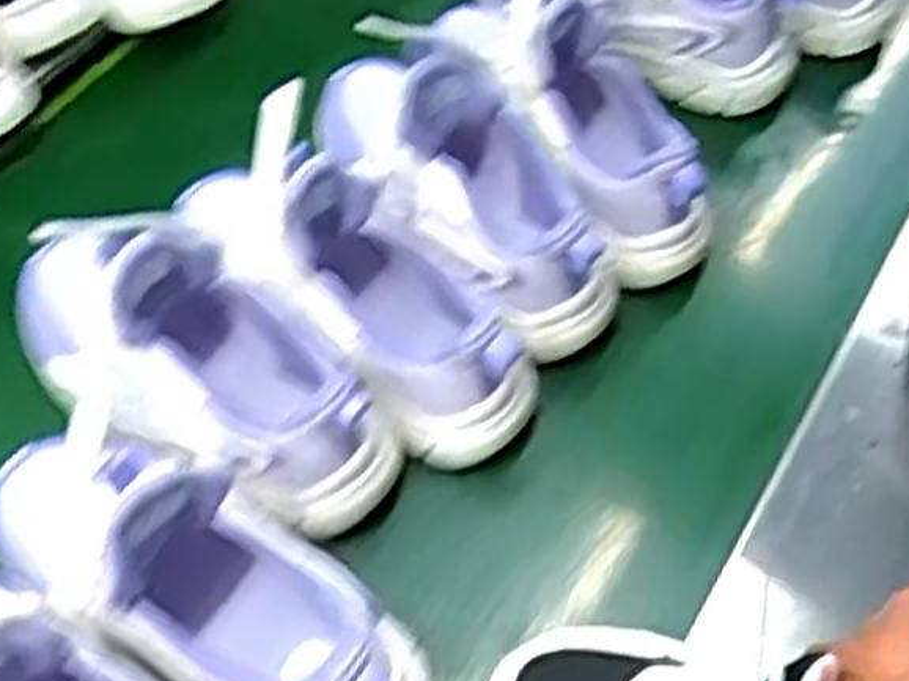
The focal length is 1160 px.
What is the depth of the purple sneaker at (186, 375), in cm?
61.1
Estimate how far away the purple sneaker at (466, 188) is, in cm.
69.8
